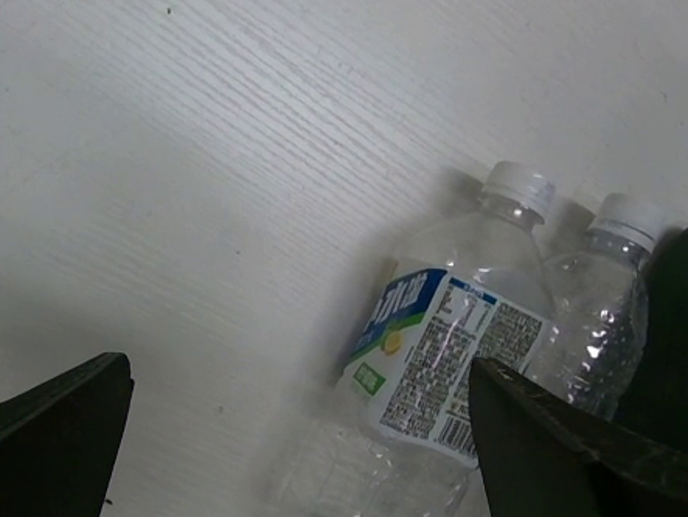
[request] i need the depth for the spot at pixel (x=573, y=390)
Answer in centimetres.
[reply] 27.8 centimeters
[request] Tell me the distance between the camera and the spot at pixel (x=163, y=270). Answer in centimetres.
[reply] 26.9 centimeters
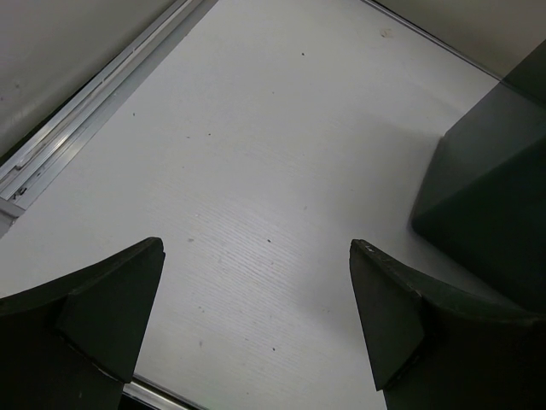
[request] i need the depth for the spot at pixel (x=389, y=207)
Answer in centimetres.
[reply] 44.5 centimeters
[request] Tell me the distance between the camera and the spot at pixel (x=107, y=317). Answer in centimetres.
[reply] 9.9 centimeters
